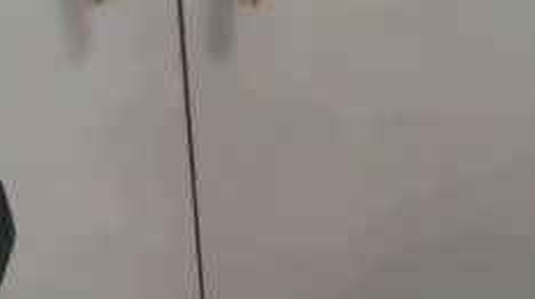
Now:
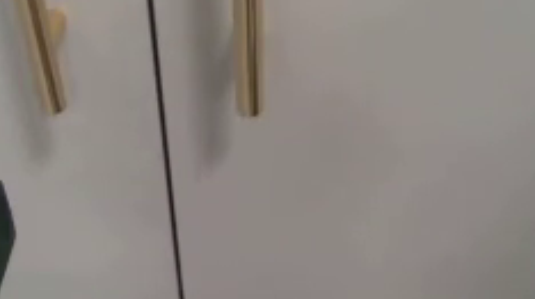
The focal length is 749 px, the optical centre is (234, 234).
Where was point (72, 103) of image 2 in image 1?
[109, 0]
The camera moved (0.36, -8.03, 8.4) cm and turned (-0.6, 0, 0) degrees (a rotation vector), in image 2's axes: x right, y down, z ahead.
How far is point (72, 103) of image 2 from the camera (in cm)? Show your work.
Same point in image 1: (109, 0)
Lens distortion: small
Corrected for the turn = (109, 0) rotated by (0.6, 0, 0) degrees = (109, -9)
Parallax in y = -9 - 103 = -112 px
Pixels from centre = -9 - 234 = -243 px
Depth = (focal length * move down - pixels from centre * move ahead) / parallax = (749 * (-8.03) - (-243) * 8.4) / (-112) = (-6014.47 - (-2041.2)) / (-112) = -3973.27 / (-112) = 35.5 cm
